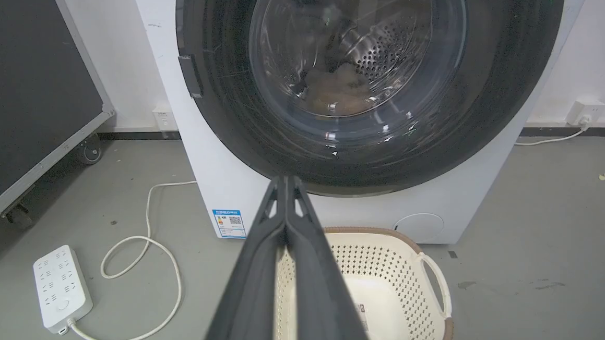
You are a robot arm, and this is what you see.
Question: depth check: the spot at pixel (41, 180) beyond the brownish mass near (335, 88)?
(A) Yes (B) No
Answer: A

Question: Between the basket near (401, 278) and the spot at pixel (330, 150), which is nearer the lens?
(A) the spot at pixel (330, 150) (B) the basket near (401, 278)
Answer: A

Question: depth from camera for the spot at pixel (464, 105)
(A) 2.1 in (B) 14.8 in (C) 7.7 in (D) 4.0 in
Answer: B

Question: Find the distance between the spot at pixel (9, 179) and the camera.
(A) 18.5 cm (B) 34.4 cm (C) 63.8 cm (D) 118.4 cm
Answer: C

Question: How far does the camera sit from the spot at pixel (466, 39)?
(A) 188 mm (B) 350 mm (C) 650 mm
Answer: B

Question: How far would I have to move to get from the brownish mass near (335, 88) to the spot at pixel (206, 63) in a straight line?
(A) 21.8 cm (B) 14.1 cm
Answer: A

